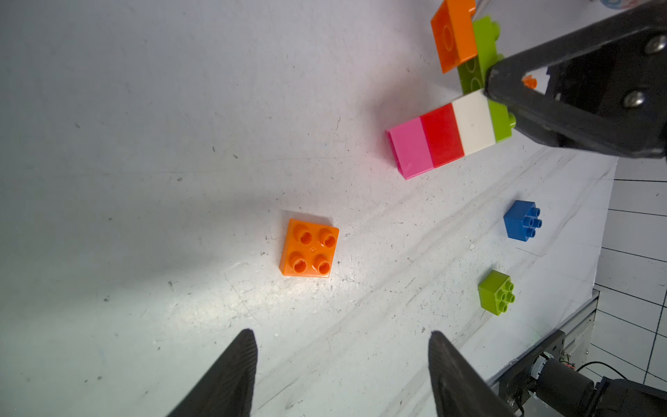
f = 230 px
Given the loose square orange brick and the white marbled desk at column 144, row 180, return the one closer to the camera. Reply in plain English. Weighing the loose square orange brick against the white marbled desk for camera distance, the nearer is the white marbled desk.
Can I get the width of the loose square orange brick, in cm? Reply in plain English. The loose square orange brick has a width of 3.3 centimetres.
